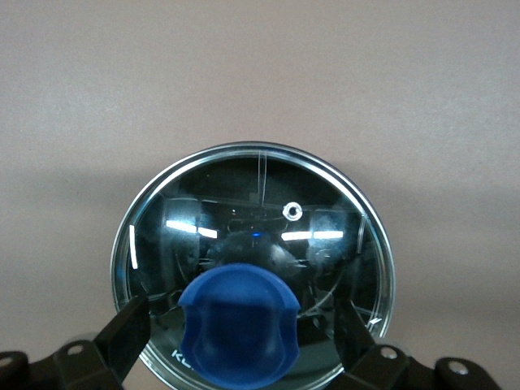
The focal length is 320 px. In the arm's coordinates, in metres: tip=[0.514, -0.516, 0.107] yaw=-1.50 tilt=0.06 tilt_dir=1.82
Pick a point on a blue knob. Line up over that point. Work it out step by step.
Blue knob: at (239, 322)
Going straight down, the gripper lands at: (242, 317)
Gap right in the picture: about 0.000 m
Gap up in the picture: about 0.005 m
Picture right, in the arm's axes = (cos(yaw), sin(yaw)) = (cos(-1.50), sin(-1.50)) = (0.071, -0.997)
Picture up, in the arm's axes = (-sin(yaw), cos(yaw)) = (0.997, 0.071)
Move = gap right * picture right + gap up * picture up = 0.000 * (0.071, -0.997) + 0.005 * (0.997, 0.071) = (0.005, 0.000) m
Target = tip + move = (0.514, -0.516) + (0.005, 0.000) = (0.519, -0.516) m
Distance to move = sqrt(0.005^2 + 0.000^2) = 0.005 m
Already lined up (within 0.02 m)? 0.005 < 0.02, so yes
